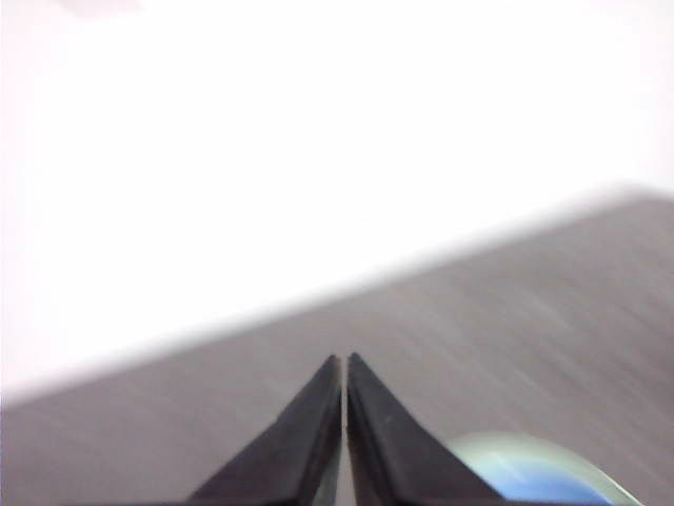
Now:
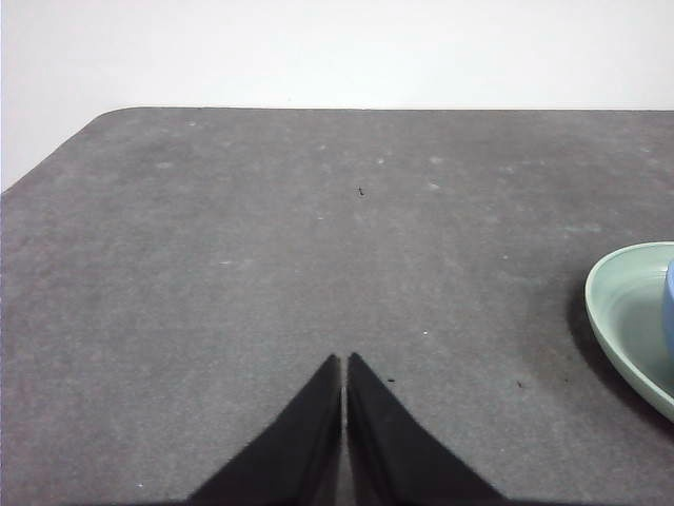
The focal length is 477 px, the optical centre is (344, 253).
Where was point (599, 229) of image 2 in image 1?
hidden
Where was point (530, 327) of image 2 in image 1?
out of view
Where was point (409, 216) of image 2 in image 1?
hidden
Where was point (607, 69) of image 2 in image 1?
[382, 242]
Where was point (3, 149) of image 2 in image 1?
out of view
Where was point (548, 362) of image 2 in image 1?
out of view
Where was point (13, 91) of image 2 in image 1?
out of view
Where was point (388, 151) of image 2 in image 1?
[226, 384]
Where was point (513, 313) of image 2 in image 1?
out of view
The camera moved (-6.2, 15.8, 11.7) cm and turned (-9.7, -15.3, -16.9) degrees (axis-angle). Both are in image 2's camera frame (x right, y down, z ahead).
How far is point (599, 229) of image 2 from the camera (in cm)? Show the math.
Match in image 1: hidden, so can't triangulate
Depth by eye ≈ 42.2 cm
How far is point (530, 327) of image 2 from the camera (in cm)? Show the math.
Match in image 1: out of view, so can't triangulate
Depth by eye ≈ 31.2 cm
